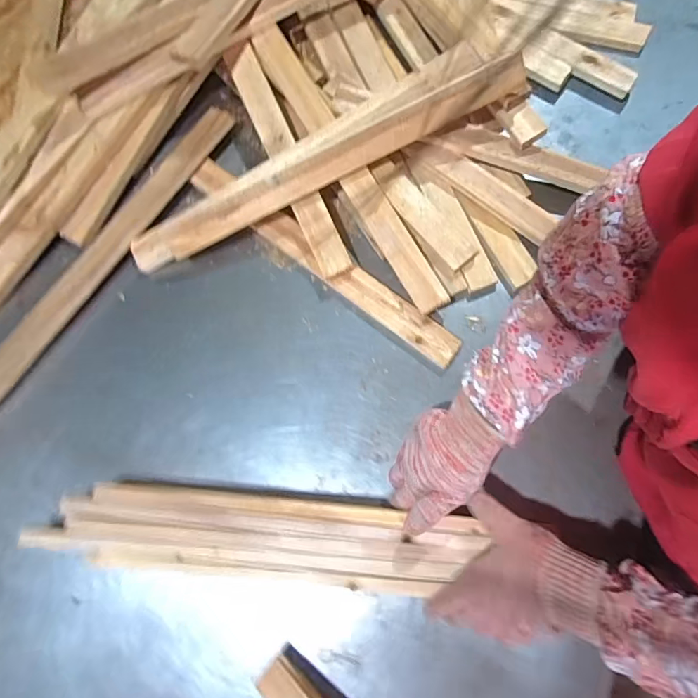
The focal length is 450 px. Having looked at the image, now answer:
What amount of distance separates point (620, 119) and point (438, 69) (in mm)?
299

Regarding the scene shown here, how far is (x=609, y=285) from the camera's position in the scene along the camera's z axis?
0.324 meters

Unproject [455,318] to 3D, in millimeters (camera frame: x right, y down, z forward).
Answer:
(140, -41, 566)

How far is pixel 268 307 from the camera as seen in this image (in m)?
0.600

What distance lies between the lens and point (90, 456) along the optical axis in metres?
0.568

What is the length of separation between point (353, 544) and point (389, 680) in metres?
0.144

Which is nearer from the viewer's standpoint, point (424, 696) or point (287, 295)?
point (424, 696)

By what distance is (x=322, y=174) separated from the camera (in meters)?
0.558

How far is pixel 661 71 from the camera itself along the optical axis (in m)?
0.606

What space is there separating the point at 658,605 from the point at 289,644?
0.356 m

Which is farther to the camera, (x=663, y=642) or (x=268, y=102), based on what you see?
(x=268, y=102)

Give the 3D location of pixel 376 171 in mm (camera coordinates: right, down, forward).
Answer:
(39, -233, 581)

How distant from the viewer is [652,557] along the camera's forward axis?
17.87 inches

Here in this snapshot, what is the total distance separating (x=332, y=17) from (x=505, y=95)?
11.86 inches

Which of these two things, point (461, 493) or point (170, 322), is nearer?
point (461, 493)

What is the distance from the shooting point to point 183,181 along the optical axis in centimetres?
63.7

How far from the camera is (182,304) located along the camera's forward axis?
613 mm

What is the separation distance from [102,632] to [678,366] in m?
0.594

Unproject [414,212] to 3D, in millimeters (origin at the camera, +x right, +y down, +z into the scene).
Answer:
(87, -177, 568)

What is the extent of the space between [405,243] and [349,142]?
13.8cm

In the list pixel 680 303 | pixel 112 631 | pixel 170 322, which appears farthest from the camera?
pixel 170 322

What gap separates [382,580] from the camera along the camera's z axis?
1.535ft

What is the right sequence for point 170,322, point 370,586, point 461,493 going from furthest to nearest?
point 170,322, point 370,586, point 461,493
